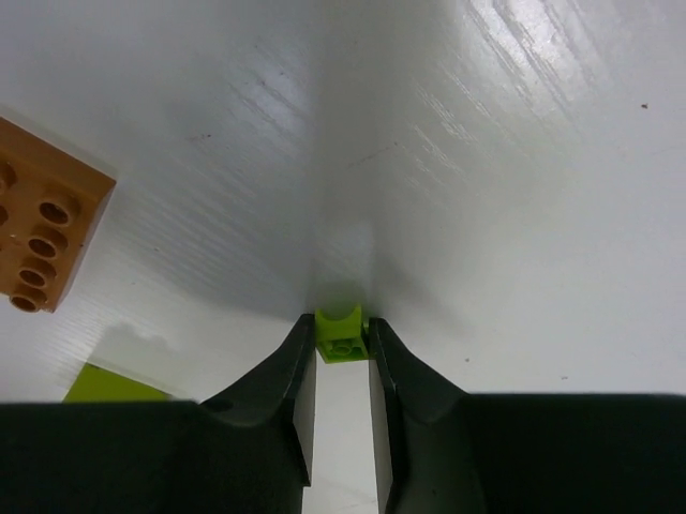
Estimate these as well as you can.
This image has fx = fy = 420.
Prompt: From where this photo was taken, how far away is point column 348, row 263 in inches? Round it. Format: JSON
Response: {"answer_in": 5}

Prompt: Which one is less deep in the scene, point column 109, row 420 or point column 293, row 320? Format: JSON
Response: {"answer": "point column 109, row 420"}

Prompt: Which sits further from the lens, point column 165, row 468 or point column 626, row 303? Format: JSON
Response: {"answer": "point column 626, row 303"}

